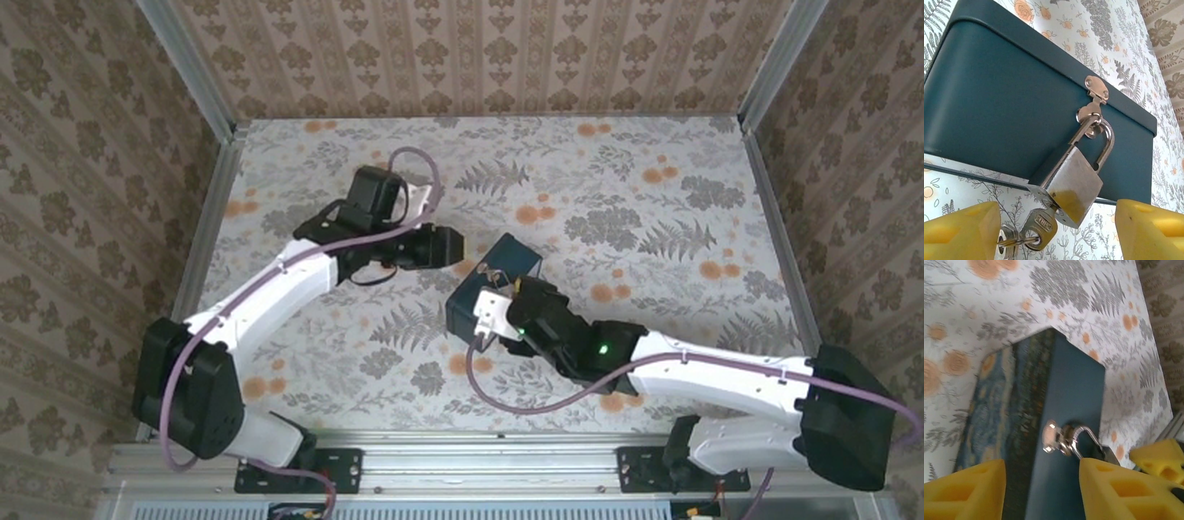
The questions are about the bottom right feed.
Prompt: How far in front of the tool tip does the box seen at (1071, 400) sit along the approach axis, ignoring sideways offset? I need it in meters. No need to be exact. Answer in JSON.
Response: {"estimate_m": 0.08}

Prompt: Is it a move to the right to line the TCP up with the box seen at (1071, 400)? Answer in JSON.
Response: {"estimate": true}

